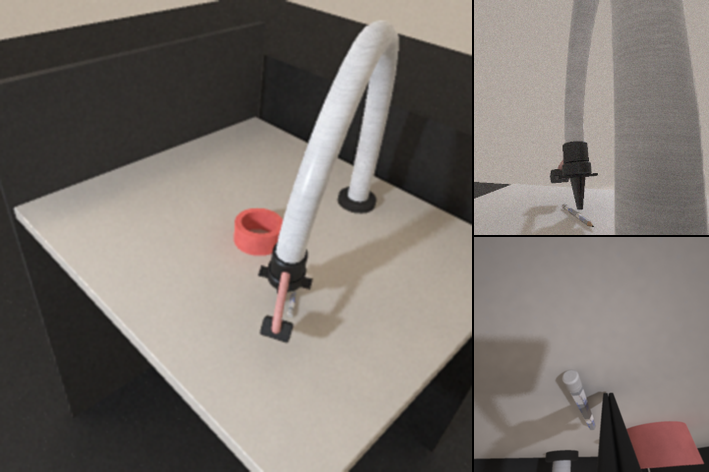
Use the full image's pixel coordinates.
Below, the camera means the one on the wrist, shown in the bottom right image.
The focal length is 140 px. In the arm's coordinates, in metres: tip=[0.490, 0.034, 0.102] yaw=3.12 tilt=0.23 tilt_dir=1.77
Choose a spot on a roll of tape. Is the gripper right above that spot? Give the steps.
Roll of tape: at (664, 444)
Going straight down, the gripper lands at: (606, 393)
Offset right in the picture ≈ 0.075 m
Offset up in the picture ≈ -0.105 m
Picture right, in the arm's axes = (cos(yaw), sin(yaw)) = (cos(3.12), sin(3.12)) = (-1.000, 0.022)
Picture up, in the arm's axes = (-sin(yaw), cos(yaw)) = (-0.022, -1.000)
Move = offset right × picture right + offset up × picture up = 0.075 × (-1.000, 0.022) + (-0.105) × (-0.022, -1.000) = (-0.073, 0.107) m
Target = tip + move = (0.490, 0.034) + (-0.073, 0.107) = (0.417, 0.141) m
Distance to move = √((-0.073)² + 0.107²) = 0.130 m
Lined up (within 0.02 m)? 0.130 ≥ 0.02, so no
